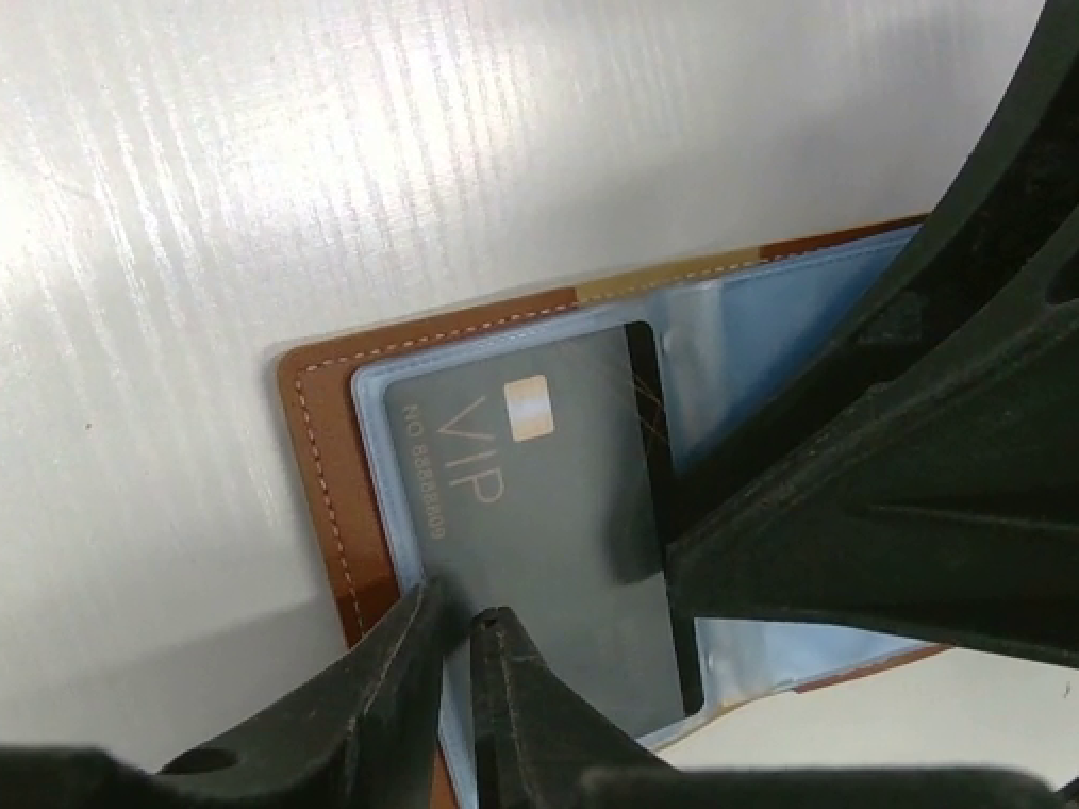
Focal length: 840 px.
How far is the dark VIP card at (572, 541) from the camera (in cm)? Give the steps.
Real size ~ 4.7 cm
Endpoints: (424, 568), (657, 526)
Size in pixels = sqrt((657 - 424)**2 + (568 - 526)**2) = 237 px
Distance from the camera = focal length * real size / size in pixels = 840 * 4.7 / 237 = 16.7 cm
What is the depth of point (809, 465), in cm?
13.5
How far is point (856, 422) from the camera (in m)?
0.130
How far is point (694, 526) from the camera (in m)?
0.157
